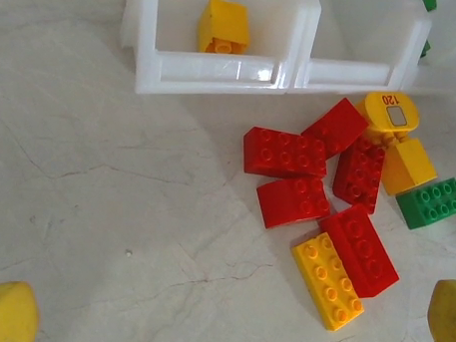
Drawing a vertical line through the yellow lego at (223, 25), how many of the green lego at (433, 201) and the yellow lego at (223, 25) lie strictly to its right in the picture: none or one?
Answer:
one
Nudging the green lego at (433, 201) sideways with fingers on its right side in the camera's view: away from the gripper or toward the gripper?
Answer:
toward the gripper
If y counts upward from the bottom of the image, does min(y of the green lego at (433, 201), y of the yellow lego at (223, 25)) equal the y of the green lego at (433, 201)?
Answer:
yes
